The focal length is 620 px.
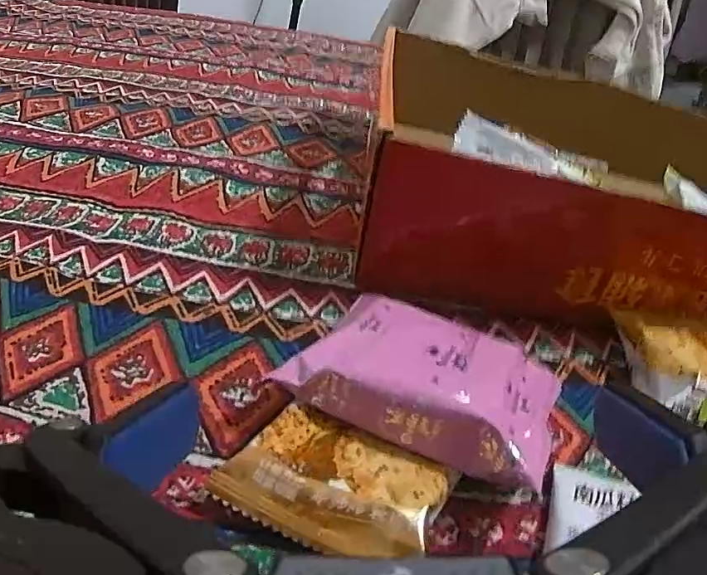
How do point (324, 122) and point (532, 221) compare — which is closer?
point (532, 221)

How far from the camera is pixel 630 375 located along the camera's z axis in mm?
248

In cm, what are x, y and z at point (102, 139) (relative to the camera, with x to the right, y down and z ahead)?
(-15.0, -8.4, 33.9)

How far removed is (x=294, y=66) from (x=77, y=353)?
1.301ft

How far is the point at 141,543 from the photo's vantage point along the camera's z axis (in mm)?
66

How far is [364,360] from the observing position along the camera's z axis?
0.614ft

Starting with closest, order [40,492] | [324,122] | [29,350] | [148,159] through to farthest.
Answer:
[40,492], [29,350], [148,159], [324,122]

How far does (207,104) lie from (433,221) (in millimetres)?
239

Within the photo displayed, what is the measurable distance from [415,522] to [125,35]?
0.533 meters

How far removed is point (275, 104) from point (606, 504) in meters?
0.358

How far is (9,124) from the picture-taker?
33.4 centimetres

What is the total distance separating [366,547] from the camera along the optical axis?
153 millimetres

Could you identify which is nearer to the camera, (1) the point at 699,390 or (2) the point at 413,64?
(1) the point at 699,390

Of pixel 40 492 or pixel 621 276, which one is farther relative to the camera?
pixel 621 276

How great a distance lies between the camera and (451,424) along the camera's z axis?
173mm

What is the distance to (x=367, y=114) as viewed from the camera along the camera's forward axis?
0.451m

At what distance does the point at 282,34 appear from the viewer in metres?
0.625

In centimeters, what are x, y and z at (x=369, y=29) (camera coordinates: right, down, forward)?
(4.3, -78.7, 178.6)

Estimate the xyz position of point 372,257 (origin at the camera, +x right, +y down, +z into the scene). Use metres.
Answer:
(0.008, -0.012, 0.256)

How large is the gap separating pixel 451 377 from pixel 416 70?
0.301 metres

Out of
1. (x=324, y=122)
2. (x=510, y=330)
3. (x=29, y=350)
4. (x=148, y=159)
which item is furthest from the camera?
(x=324, y=122)

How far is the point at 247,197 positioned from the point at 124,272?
3.64 inches

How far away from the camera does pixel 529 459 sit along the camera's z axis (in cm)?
16.8
